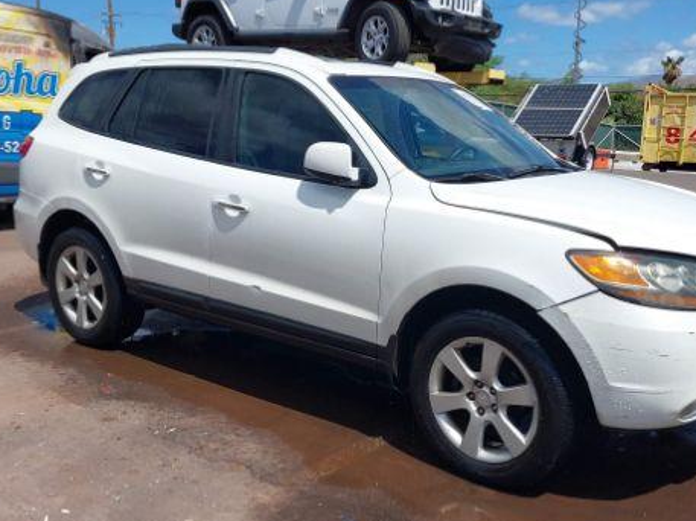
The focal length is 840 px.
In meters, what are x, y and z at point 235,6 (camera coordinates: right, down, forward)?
(-1.52, -3.43, 11.41)

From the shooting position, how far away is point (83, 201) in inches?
198

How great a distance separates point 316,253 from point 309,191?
30 cm

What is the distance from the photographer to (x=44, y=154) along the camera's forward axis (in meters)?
5.29

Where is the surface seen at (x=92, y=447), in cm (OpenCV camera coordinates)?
(-117, 86, 392)

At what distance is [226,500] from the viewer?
11.3ft

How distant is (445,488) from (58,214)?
3.04 meters

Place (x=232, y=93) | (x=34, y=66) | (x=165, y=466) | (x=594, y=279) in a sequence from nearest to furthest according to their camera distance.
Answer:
(x=594, y=279)
(x=165, y=466)
(x=232, y=93)
(x=34, y=66)

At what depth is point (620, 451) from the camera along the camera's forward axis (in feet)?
12.9

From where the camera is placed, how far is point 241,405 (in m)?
4.48

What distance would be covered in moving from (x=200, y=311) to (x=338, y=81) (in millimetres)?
1431

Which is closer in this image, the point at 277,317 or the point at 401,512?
the point at 401,512

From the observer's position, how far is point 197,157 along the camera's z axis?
4.51 metres

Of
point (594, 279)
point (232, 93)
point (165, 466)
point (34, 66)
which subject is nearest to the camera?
point (594, 279)

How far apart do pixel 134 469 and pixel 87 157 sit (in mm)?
2112

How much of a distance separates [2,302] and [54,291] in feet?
4.79

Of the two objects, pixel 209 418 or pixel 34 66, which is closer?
pixel 209 418

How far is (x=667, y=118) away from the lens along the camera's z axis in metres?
24.3

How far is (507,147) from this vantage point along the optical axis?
4.37 metres

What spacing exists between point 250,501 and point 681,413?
1726 mm

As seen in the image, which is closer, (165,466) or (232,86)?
(165,466)

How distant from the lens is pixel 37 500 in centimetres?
342

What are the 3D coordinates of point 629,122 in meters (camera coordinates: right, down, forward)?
(15.38, -7.53, 45.02)
